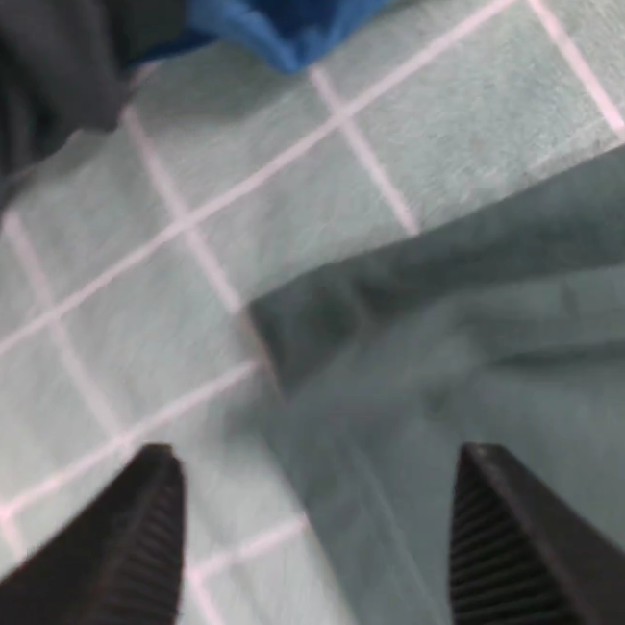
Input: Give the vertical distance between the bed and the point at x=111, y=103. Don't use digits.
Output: Two centimetres.
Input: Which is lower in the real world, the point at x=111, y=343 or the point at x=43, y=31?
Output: The point at x=111, y=343.
